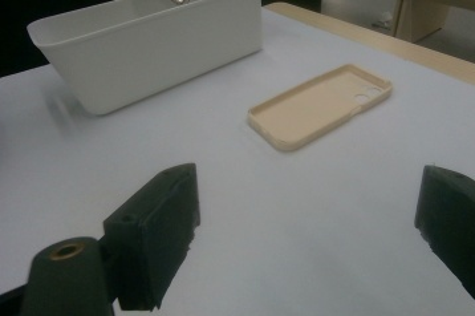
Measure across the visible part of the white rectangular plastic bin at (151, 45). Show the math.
Physical size ≈ 25.6 cm
Edges: (57, 70), (260, 16)
Size in pixels = √((260 − 57)² + (70 − 16)²) = 210 px
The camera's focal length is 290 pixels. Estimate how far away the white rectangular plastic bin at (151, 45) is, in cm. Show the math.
Distance = focal length × physical size / size in pixels = 290 × 25.6 / 210 = 35.4 cm
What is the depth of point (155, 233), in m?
0.068
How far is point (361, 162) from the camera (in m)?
0.274
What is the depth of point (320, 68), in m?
0.403
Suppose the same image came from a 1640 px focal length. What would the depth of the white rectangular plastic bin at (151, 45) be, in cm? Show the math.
Distance = focal length × physical size / size in pixels = 1640 × 25.6 / 210 = 199.9 cm
